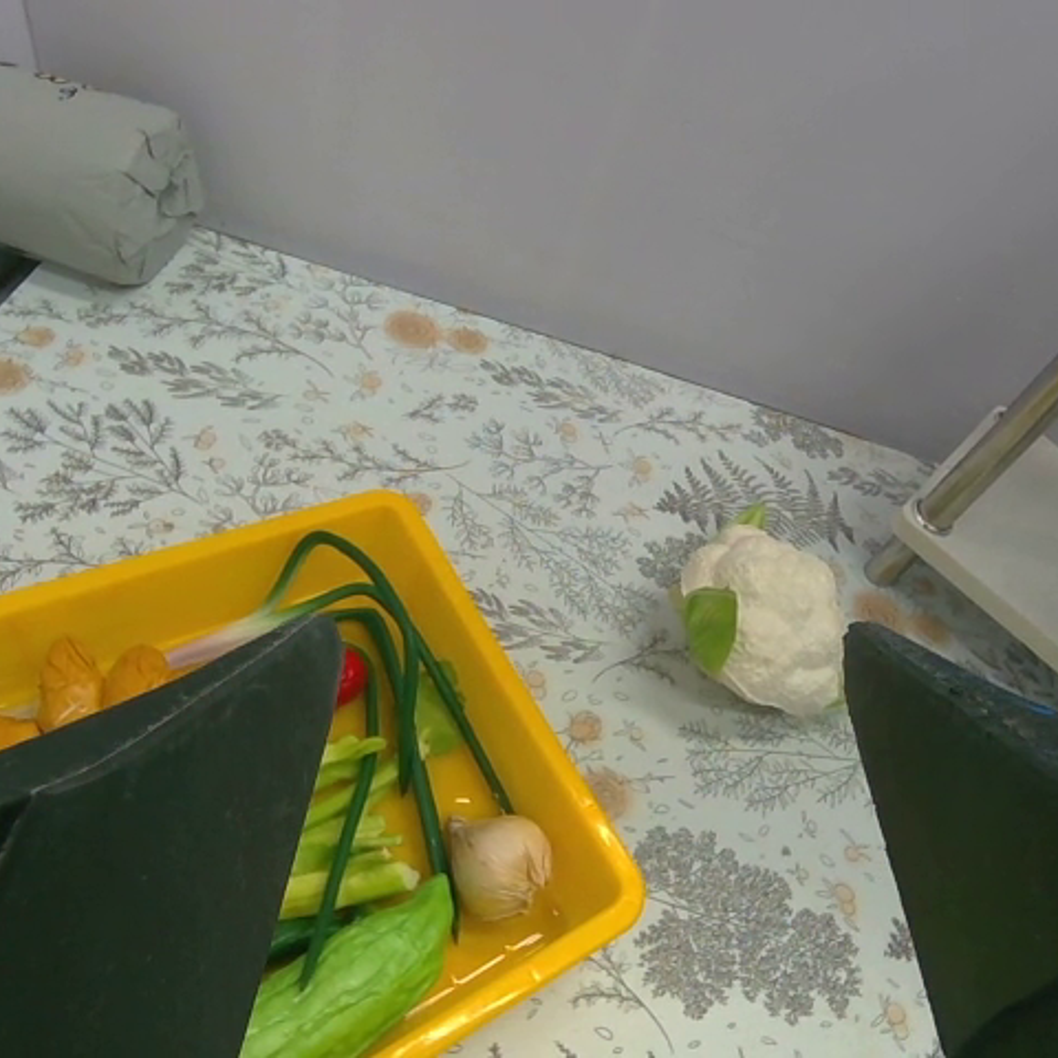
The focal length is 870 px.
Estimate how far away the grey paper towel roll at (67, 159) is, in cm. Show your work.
Physical size: about 10.5 cm
Endpoints: (35, 257), (90, 92)
Apparent size = sqrt((90 - 35)^2 + (257 - 92)^2) = 174 px
Depth = focal length * physical size / apparent size = 870 * 10.5 / 174 = 52.5 cm
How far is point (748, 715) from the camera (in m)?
0.512
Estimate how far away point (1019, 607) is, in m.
0.544
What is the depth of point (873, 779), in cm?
13.6
